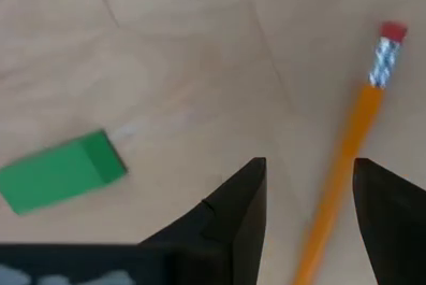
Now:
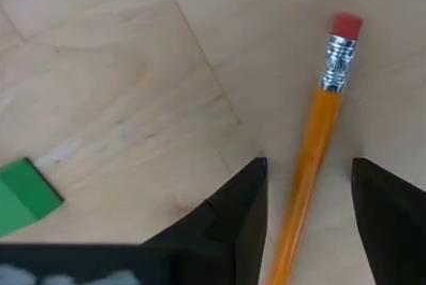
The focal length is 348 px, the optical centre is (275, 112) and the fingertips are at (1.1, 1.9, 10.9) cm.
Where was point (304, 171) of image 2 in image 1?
[344, 159]
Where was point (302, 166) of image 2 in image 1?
[342, 154]
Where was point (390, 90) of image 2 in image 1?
out of view
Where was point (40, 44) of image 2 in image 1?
[131, 31]
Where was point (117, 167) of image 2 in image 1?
[178, 144]
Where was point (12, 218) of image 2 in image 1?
[84, 181]
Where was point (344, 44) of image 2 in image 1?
[390, 47]
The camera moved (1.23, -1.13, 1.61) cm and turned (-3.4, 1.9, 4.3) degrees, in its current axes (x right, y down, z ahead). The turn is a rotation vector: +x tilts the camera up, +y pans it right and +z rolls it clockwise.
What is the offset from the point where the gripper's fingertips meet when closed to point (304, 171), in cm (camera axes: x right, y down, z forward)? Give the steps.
Same point in image 1: (344, 159)
Lens distortion: small
Corrected for the turn = (344, 159) rotated by (3.4, -1.9, -4.3) degrees = (334, 133)
Disparity in y = 133 - 171 = -38 px
Pixels from centre = 133 - 112 = 21 px
Depth = (focal length * move down - pixels from centre * move ahead) / disparity = (348 * (-1.13) - 21 * 1.61) / (-38) = (-393.24 - 33.81) / (-38) = -427.05 / (-38) = 11.2 cm
Right of the camera = (x - centre x) * depth / focal length = (304 - 275) * 11.2 / 348 = 0.9 cm
Down from the camera = (y - centre y) * depth / focal length = (171 - 112) * 11.2 / 348 = 1.9 cm
From the fingertips = (right, down, depth) - fingertips = (0.9, 1.9, 11.2) - (1.1, 1.9, 10.9) = (-0.2, 0.0, 0.3) cm
Between the fingers? yes
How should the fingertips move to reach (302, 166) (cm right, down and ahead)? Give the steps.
Same point in image 1: (342, 154)
Lens distortion: small
Corrected for the turn = (342, 154) rotated by (3.4, -1.9, -4.3) degrees = (332, 128)
Disparity in y = 128 - 166 = -38 px
Pixels from centre = 128 - 112 = 16 px
Depth = (focal length * move down - pixels from centre * move ahead) / disparity = (348 * (-1.13) - 16 * 1.61) / (-38) = (-393.24 - 25.76) / (-38) = -419 / (-38) = 11.0 cm
Right of the camera = (x - centre x) * depth / focal length = (302 - 275) * 11.0 / 348 = 0.9 cm
Down from the camera = (y - centre y) * depth / focal length = (166 - 112) * 11.0 / 348 = 1.7 cm
From the fingertips = (right, down, depth) - fingertips = (0.9, 1.7, 11.0) - (1.1, 1.9, 10.9) = (-0.2, -0.2, 0.1) cm
Between the fingers? yes
